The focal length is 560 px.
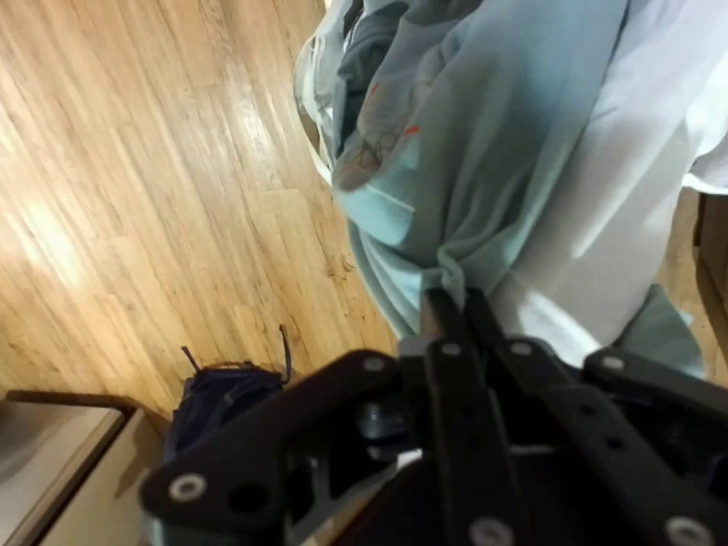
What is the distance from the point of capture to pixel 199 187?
5.539 ft

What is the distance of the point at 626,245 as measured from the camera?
17.7 cm

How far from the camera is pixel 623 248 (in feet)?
0.58

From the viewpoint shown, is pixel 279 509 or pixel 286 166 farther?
pixel 286 166

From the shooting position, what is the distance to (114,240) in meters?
1.90

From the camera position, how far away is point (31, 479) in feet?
7.62

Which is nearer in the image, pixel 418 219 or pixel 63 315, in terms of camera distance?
pixel 418 219

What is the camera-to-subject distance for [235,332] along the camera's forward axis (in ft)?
6.68

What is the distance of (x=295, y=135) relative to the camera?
150.9 centimetres

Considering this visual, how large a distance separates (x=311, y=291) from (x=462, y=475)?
5.773 feet

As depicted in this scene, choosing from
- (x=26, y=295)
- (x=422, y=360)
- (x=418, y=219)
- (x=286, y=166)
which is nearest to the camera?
(x=422, y=360)

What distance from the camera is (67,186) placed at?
1.80m

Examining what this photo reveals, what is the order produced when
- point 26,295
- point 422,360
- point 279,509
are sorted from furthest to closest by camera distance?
point 26,295, point 422,360, point 279,509

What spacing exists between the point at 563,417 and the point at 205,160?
1646 mm

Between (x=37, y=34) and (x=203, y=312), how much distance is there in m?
0.99

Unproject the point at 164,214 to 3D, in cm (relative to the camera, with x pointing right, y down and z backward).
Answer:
(-64.1, -18.7, -178.2)

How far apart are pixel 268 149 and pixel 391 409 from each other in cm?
150.7

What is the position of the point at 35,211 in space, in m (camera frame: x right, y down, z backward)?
(-1.137, -0.211, -1.911)

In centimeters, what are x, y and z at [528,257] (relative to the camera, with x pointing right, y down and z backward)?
(5.1, -0.5, -17.5)

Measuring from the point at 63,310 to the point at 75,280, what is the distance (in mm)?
222

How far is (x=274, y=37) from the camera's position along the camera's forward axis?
1.37 m

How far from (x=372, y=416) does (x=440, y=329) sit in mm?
35
